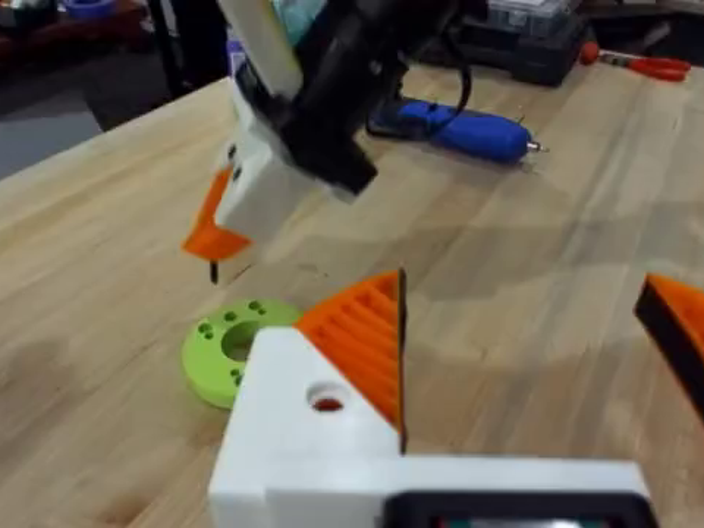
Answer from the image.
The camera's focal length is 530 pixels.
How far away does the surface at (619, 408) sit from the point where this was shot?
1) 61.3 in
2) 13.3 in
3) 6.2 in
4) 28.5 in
2
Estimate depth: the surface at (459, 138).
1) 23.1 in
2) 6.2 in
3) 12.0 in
1
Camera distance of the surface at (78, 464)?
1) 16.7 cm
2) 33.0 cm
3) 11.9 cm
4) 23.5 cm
2
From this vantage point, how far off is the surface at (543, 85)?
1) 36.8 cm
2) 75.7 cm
2
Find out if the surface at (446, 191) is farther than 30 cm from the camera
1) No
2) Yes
2
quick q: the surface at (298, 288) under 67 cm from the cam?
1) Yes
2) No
1
